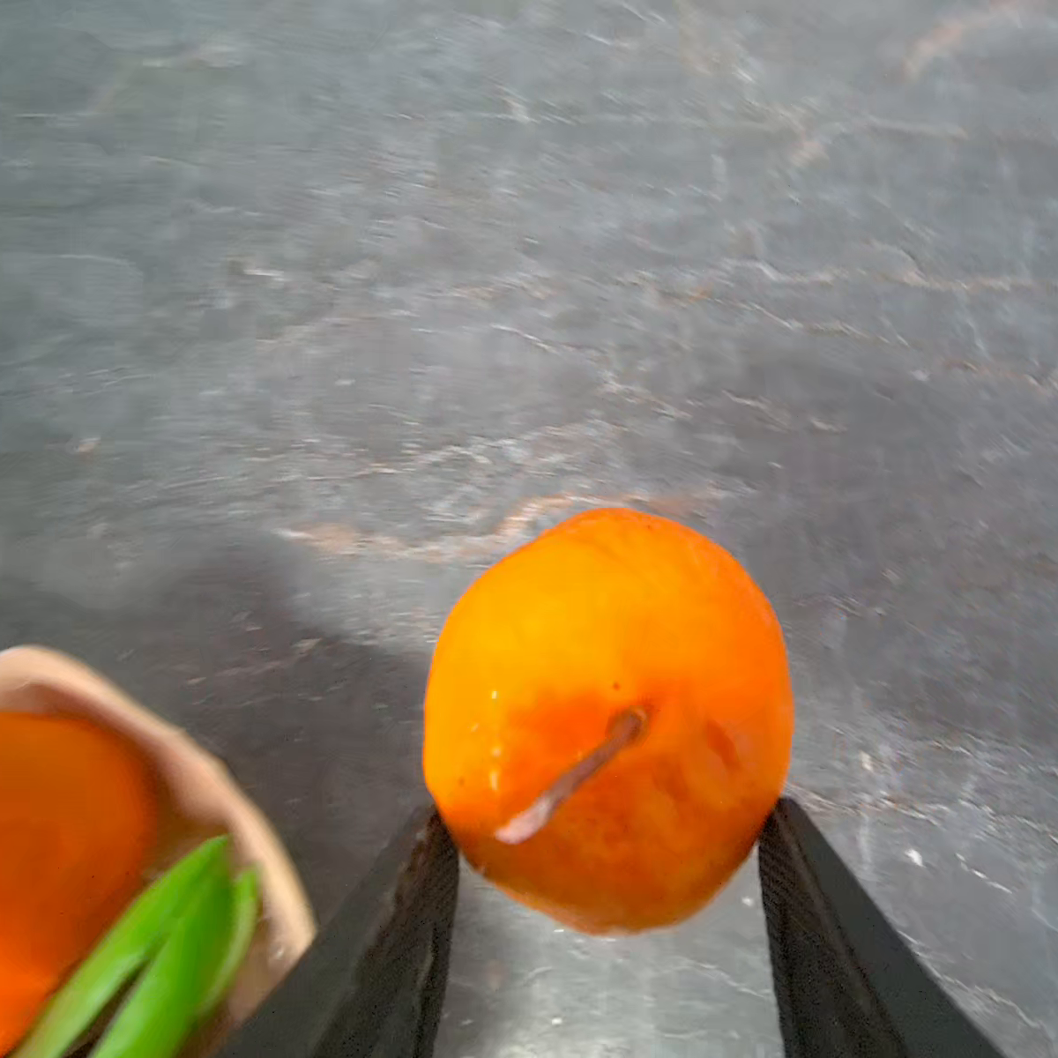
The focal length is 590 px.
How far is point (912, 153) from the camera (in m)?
0.263
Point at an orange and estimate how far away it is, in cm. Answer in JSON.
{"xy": [614, 637], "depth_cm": 8.5}
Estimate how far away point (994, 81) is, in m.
0.269
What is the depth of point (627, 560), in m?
0.092
